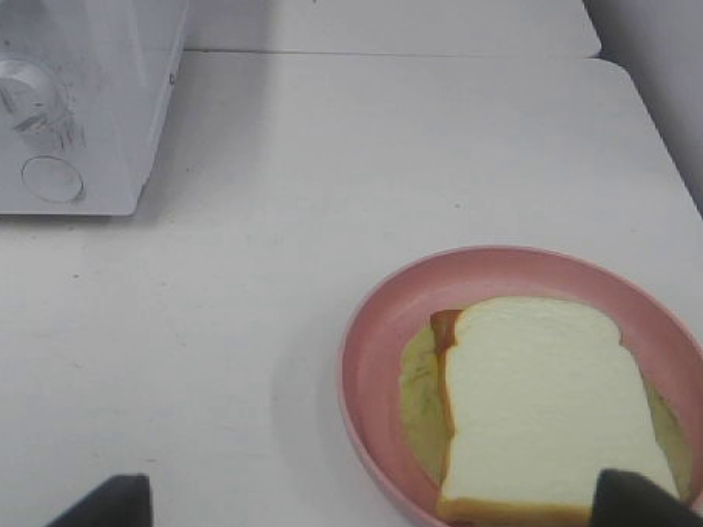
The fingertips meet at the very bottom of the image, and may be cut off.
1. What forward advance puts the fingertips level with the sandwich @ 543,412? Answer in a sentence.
I'd say 23.2 cm.
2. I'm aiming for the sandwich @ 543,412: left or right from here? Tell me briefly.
Confirmed: right.
